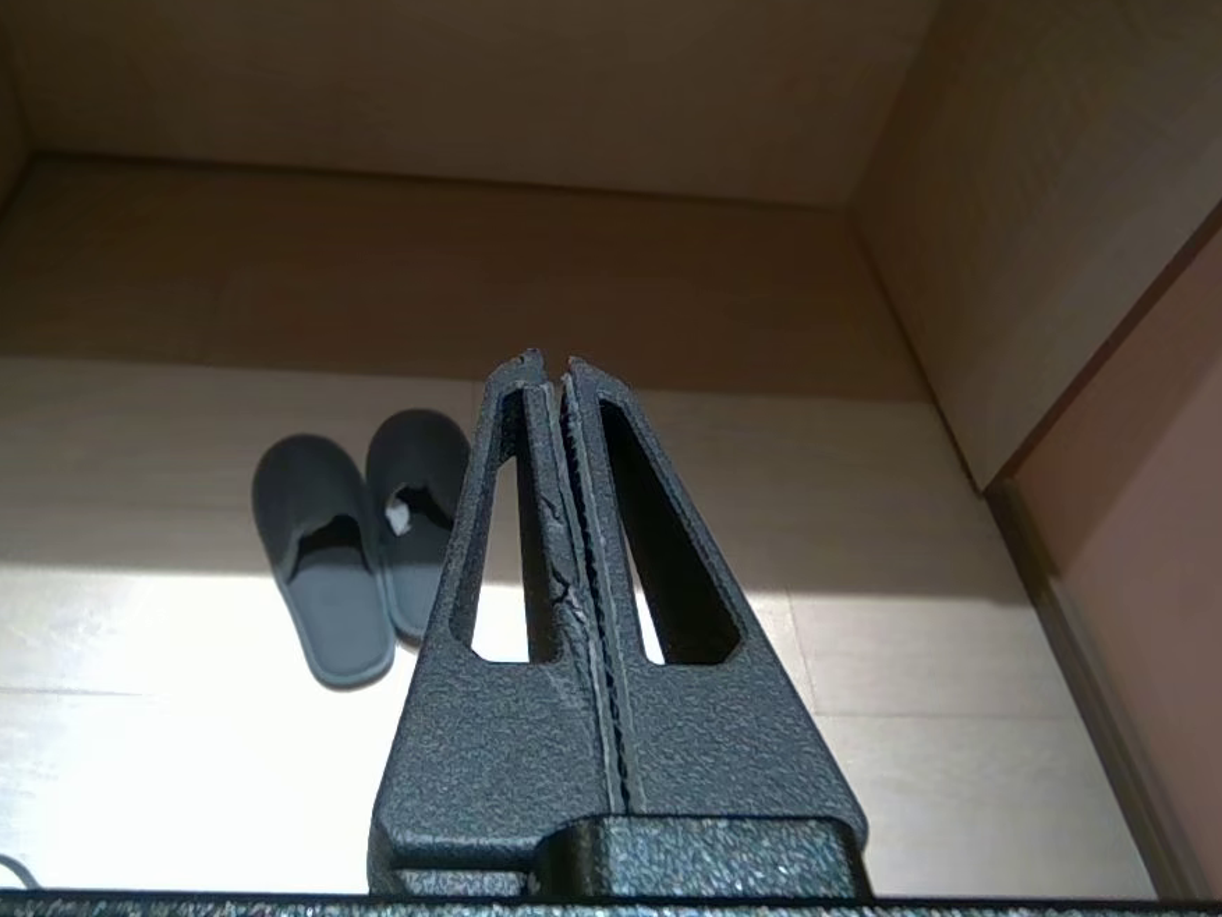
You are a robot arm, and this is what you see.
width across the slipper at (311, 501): 9.3 centimetres
